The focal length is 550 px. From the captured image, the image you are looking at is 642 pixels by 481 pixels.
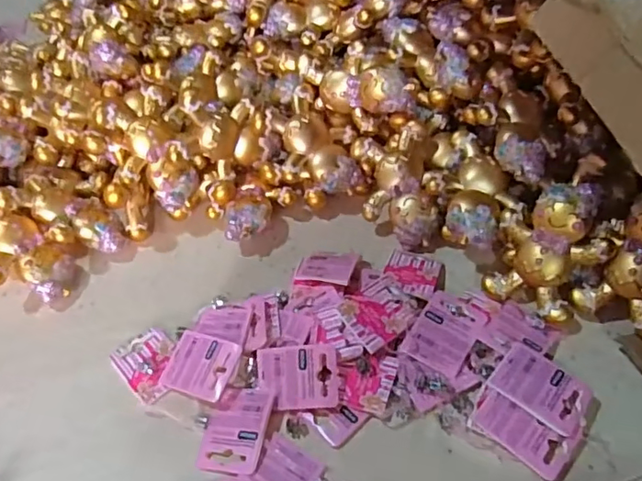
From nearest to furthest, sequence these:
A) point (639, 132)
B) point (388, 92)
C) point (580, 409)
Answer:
point (639, 132), point (580, 409), point (388, 92)

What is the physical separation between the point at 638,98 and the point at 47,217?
1.629 feet

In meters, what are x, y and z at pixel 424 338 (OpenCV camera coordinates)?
(0.082, 0.077, 0.431)

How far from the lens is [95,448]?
1.347 feet

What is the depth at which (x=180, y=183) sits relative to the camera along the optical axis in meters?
0.533

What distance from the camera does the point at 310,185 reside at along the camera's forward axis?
55.2 cm

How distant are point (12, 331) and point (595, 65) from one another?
0.501 meters

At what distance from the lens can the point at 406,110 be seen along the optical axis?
0.542m

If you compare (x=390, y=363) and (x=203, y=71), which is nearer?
(x=390, y=363)

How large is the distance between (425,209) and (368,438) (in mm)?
214

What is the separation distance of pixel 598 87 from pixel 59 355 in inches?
17.75

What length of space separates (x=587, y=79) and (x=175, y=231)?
0.403 meters

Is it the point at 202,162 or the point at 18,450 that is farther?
the point at 202,162

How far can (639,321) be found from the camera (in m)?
0.417

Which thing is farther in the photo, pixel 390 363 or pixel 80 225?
pixel 80 225

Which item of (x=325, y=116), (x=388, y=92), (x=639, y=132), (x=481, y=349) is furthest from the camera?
(x=325, y=116)

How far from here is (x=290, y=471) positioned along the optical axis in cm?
37.7

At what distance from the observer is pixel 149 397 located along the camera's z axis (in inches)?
16.92

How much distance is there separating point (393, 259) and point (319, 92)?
191 mm

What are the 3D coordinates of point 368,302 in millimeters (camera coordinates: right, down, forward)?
(39, 50, 441)

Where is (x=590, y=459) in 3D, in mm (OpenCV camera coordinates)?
(185, 150, 374)

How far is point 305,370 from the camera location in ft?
1.357

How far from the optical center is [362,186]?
1.884 ft
